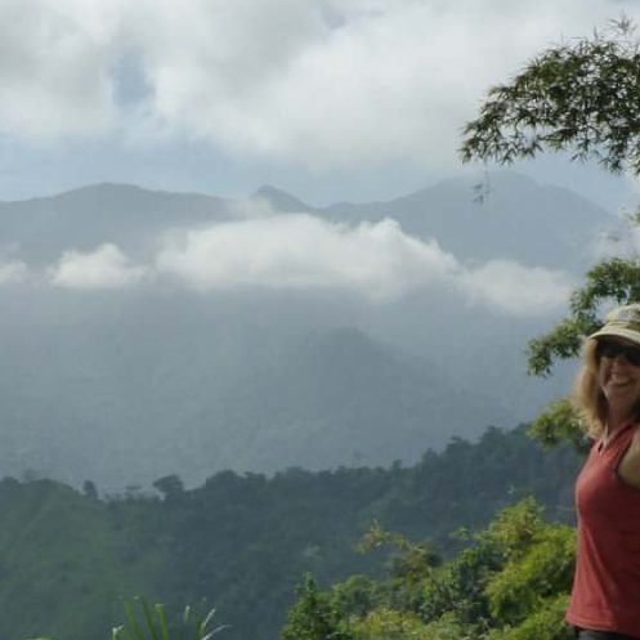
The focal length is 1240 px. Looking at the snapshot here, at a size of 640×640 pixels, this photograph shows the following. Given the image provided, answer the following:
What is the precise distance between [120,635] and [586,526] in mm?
2552

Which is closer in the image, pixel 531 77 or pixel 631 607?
pixel 631 607

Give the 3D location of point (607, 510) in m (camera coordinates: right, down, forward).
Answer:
(0.59, 0.40, 2.61)

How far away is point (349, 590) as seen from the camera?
4097 cm

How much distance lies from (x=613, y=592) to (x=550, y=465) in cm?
7621

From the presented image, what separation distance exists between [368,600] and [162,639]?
3987 centimetres

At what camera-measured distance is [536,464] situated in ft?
256

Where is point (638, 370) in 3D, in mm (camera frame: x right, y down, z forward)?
(683, 108, 2716)

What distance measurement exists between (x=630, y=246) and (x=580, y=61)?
5750mm

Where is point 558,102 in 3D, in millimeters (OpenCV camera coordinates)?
(1520, -1393, 8050)

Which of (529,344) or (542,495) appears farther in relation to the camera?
(542,495)

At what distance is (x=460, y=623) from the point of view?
2001 centimetres

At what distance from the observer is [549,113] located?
810cm

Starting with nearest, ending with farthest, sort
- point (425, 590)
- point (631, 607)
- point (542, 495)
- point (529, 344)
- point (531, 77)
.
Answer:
point (631, 607) → point (531, 77) → point (529, 344) → point (425, 590) → point (542, 495)

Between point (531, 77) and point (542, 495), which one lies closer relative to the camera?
point (531, 77)

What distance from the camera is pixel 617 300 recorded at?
508 inches

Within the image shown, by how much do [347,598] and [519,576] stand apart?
31.6 m

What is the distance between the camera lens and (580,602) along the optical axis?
2.67 m

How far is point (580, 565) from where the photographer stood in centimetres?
269

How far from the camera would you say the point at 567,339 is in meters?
12.7

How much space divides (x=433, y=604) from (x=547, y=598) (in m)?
19.1

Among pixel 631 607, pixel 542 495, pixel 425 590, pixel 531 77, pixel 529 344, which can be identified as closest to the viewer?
pixel 631 607

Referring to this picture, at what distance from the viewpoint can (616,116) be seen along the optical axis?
8.04 meters
